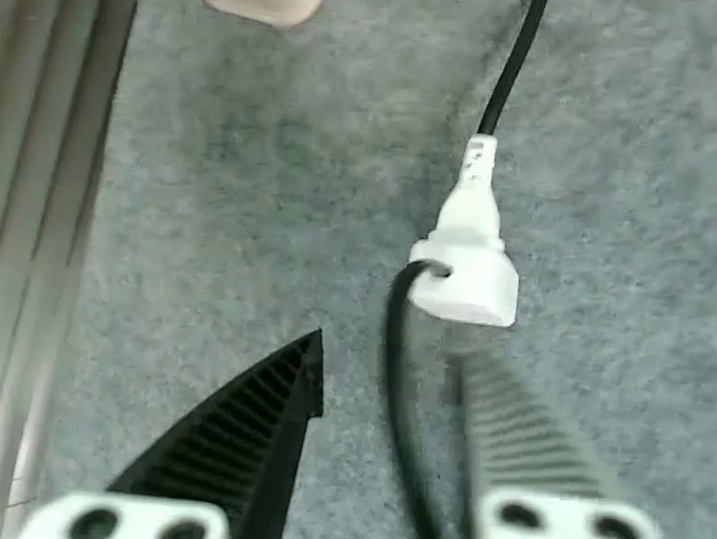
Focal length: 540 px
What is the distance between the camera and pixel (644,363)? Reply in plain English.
In this image, the depth of pixel (644,363) is roughly 7.2 inches.
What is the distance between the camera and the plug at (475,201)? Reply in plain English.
In this image, the depth of the plug at (475,201) is roughly 7.2 inches.
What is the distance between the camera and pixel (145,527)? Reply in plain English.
In this image, the depth of pixel (145,527) is roughly 2.8 inches.
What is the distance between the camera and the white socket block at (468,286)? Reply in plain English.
In this image, the depth of the white socket block at (468,286) is roughly 6.8 inches.
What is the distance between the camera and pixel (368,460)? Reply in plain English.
In this image, the depth of pixel (368,460) is roughly 8.6 inches.
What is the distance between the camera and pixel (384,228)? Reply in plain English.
In this image, the depth of pixel (384,228) is roughly 8.6 inches.
